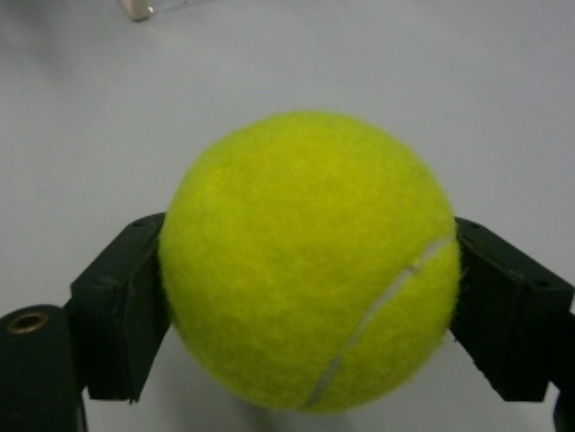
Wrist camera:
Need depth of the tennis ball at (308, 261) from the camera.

around 6.8 centimetres

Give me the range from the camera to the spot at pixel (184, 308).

around 7.4 centimetres

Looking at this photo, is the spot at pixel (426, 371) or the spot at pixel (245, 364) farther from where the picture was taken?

the spot at pixel (426, 371)

